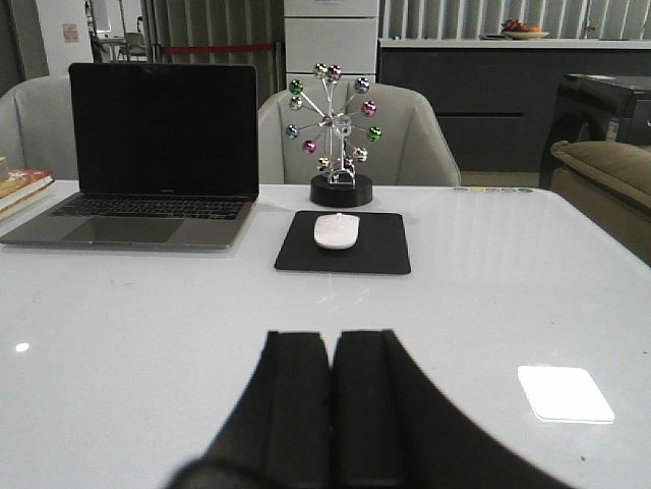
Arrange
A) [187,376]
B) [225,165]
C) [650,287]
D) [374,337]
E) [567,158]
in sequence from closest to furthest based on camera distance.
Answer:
[374,337] < [187,376] < [650,287] < [225,165] < [567,158]

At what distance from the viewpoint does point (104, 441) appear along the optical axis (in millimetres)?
347

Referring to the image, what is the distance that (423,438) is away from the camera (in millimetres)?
78

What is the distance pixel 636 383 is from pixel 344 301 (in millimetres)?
261

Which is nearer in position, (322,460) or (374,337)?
(322,460)

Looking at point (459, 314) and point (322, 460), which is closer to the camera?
point (322, 460)

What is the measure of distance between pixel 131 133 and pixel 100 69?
10.5 cm

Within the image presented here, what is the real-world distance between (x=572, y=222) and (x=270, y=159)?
544 millimetres

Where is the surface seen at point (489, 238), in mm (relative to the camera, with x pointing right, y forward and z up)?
(222, 667, -8)

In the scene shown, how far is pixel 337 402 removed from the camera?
93 mm

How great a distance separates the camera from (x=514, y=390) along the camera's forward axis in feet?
1.295

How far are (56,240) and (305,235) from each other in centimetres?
31.6

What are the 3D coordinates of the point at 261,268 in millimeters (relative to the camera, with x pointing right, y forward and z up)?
(-71, 589, -42)

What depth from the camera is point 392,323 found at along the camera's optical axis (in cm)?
48.3

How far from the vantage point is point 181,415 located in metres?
0.370

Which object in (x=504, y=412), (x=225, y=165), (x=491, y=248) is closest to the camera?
(x=504, y=412)

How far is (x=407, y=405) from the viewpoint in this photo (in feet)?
0.282

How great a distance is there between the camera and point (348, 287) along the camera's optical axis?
0.546m

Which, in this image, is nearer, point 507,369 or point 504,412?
point 504,412

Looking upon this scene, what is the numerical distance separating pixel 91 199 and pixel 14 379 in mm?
429

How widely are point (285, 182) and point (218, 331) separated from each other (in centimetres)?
59.7

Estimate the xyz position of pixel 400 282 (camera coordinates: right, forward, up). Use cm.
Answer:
(8.7, 55.8, -5.6)

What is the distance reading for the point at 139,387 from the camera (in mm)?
398
